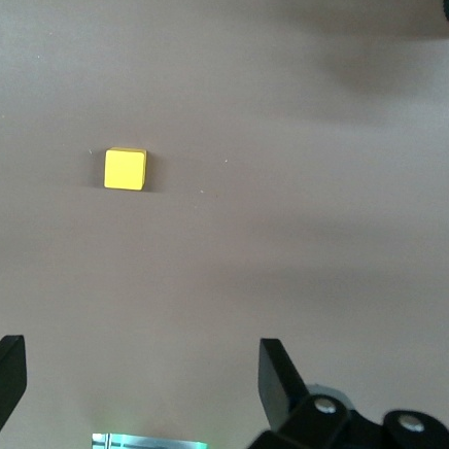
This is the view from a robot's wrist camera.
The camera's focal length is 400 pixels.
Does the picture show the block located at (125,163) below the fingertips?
no
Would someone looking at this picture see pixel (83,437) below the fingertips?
yes
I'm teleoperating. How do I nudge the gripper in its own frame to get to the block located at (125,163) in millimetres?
left: 47, up: 70, forward: 363
